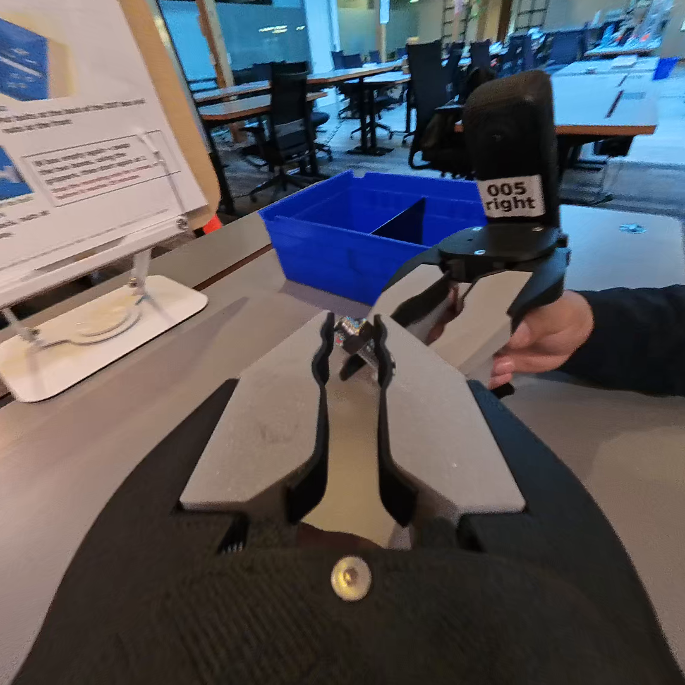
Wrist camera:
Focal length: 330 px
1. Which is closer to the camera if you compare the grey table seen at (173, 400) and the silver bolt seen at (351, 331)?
It's the silver bolt.
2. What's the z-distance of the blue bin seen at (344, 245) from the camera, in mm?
Maybe 387 millimeters.
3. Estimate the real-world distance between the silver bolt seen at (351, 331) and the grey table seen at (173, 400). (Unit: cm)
Approximately 27.0 centimeters.
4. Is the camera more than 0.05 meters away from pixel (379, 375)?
Yes.
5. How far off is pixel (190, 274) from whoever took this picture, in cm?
Close to 55.1 centimeters.
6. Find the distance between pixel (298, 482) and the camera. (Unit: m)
The camera is 0.069 meters from pixel (298, 482).
